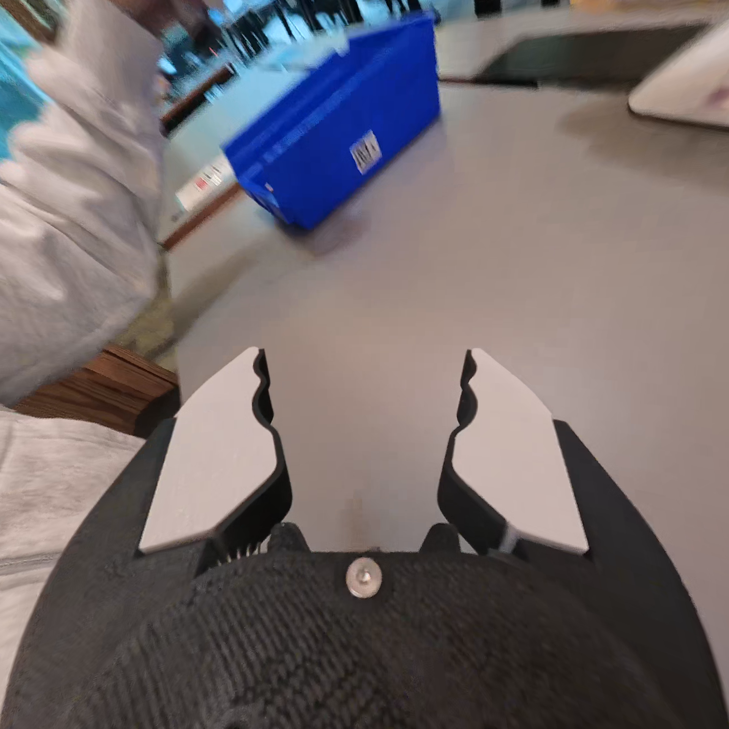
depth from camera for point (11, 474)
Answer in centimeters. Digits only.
21.7
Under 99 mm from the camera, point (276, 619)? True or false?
True.
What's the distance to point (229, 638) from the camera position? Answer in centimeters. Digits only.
4.3
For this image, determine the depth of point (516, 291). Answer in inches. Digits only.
9.9
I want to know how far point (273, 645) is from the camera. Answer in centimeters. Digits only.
4.3
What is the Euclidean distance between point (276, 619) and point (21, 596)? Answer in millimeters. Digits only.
229
